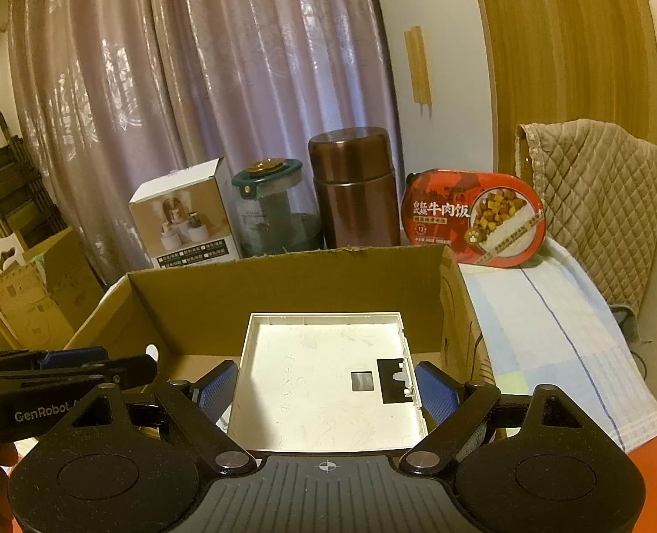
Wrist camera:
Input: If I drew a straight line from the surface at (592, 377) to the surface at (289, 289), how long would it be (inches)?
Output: 12.7
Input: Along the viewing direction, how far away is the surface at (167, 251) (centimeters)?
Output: 42.3
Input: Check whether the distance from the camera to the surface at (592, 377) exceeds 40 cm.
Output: No.
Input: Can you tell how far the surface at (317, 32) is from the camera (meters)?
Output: 0.983
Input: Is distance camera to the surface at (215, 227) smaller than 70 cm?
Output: Yes.
